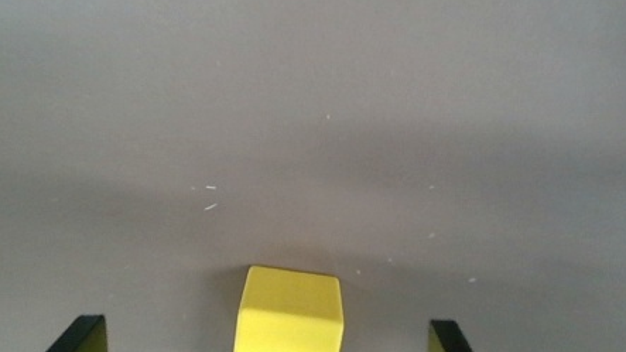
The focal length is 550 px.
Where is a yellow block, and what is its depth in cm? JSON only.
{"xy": [291, 308], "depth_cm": 25.8}
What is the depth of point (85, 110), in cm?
27.7
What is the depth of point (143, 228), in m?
0.290
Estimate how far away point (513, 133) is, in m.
0.279
